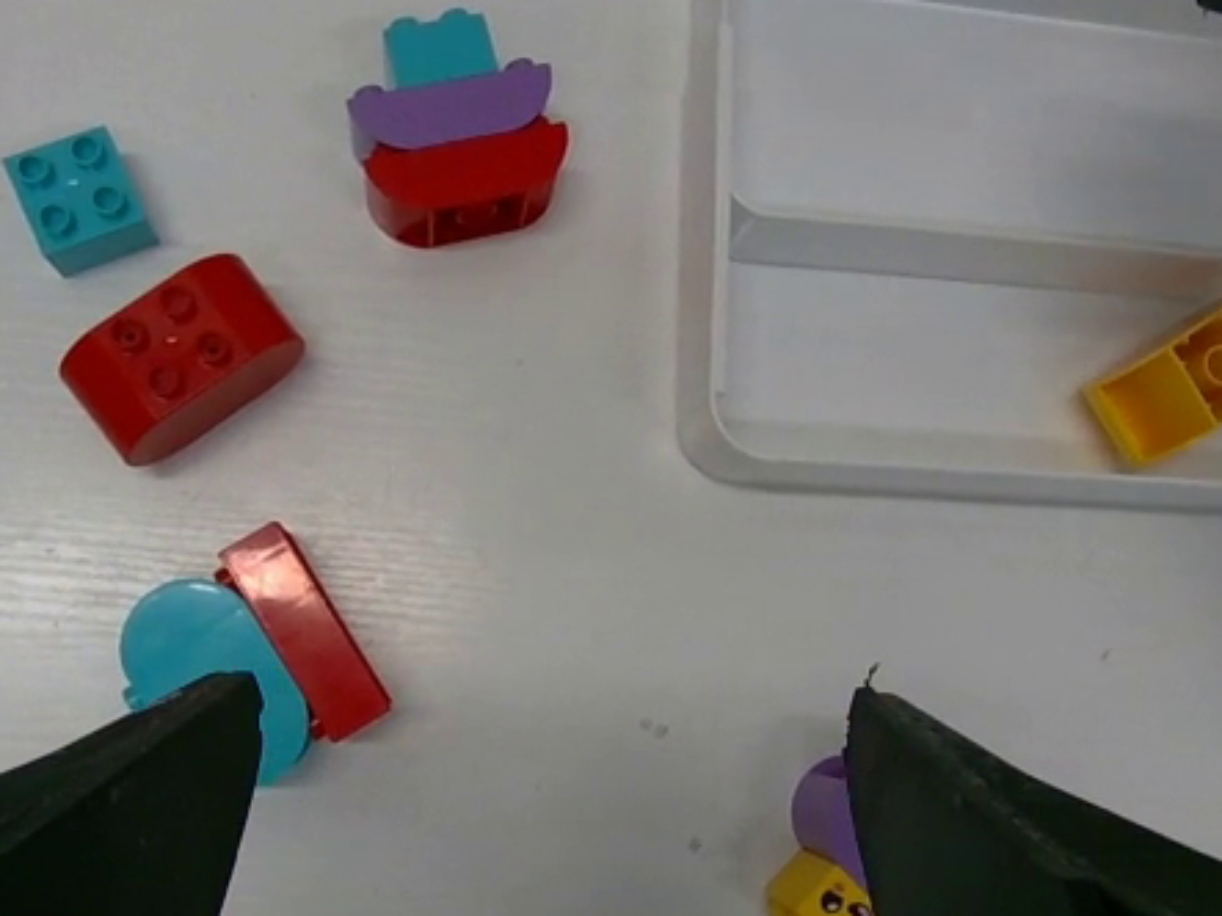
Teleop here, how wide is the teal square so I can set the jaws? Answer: ~3.3 centimeters
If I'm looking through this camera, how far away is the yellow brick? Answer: ~34.1 centimeters
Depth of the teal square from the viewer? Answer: ~31.5 centimeters
